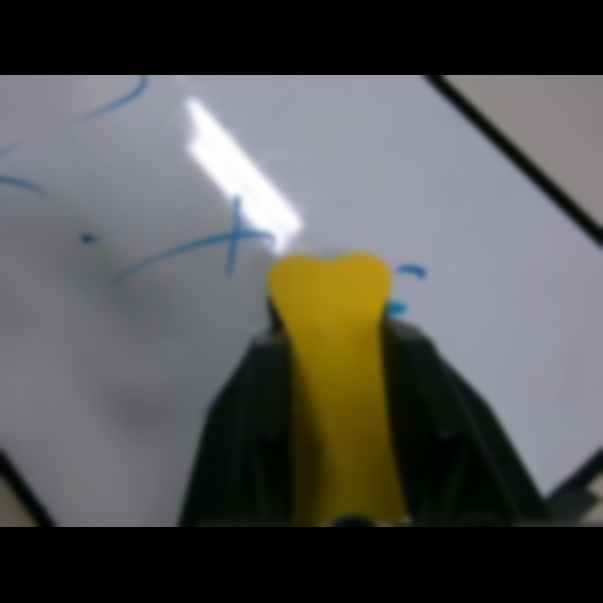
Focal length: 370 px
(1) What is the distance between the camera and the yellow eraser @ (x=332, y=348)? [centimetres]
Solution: 9
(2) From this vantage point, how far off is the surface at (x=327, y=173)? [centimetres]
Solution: 13
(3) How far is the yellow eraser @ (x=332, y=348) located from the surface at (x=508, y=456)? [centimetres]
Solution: 4
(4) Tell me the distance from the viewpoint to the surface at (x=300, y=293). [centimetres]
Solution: 10
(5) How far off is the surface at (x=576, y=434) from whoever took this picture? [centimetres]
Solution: 12
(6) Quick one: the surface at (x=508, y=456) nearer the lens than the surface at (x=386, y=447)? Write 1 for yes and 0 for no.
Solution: 1
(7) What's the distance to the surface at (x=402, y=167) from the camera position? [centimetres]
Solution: 13
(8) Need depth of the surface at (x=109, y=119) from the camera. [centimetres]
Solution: 14
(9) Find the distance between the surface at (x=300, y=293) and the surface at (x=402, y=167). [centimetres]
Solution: 7
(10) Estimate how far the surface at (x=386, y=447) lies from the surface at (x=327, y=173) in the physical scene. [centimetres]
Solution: 9
